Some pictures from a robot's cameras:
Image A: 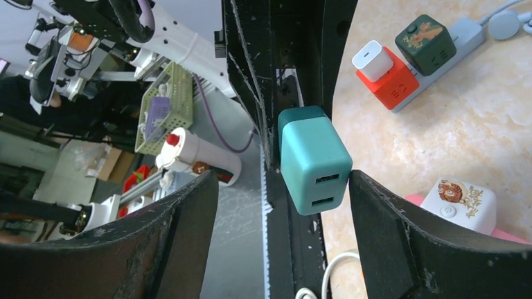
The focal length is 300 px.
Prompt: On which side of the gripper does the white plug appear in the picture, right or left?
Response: Right

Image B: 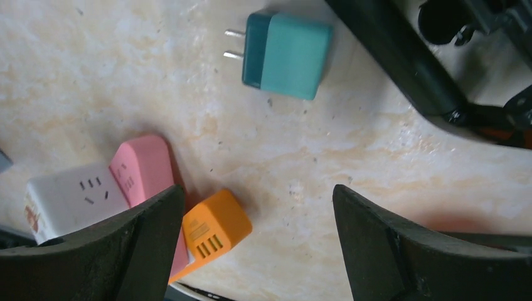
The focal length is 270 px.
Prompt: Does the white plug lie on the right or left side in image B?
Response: Left

